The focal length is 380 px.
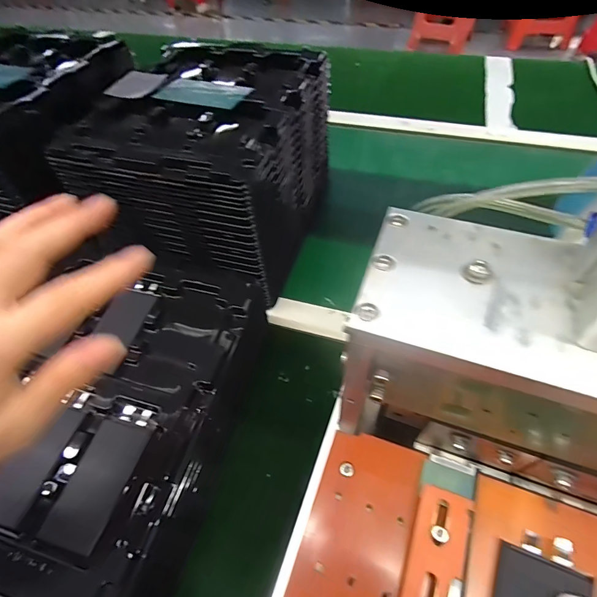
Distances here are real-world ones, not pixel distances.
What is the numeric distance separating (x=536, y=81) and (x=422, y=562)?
0.903m

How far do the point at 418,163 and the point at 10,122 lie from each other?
55.8 centimetres

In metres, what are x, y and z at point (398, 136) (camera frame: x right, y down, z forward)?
(0.162, -0.262, 0.613)

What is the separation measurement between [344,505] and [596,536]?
146 mm

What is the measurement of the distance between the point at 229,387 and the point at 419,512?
0.630ft

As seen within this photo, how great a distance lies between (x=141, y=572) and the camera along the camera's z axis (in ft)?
0.814

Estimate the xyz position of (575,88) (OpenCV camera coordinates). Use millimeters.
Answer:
(537, -408, 734)

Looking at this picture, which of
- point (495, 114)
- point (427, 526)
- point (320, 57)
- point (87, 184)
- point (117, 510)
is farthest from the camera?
point (495, 114)

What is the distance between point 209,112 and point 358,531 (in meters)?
0.391

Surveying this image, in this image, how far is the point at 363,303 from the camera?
0.549 feet

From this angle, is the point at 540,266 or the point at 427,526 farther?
the point at 427,526

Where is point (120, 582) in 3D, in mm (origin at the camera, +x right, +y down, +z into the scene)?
(-112, 178, 237)

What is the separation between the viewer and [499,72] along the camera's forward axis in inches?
30.04

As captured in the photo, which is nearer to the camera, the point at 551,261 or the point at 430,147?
the point at 551,261

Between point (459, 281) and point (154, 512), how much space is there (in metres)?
0.249

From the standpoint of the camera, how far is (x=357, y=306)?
0.166 m

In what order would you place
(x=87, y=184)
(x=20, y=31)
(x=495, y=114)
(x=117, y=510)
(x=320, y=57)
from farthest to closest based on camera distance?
1. (x=495, y=114)
2. (x=20, y=31)
3. (x=320, y=57)
4. (x=87, y=184)
5. (x=117, y=510)

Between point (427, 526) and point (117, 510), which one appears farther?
point (117, 510)

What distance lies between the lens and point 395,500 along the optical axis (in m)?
0.241

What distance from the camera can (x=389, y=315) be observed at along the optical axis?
164 mm

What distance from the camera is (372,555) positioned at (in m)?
0.227

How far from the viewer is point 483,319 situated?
0.519ft

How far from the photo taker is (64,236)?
0.186 metres
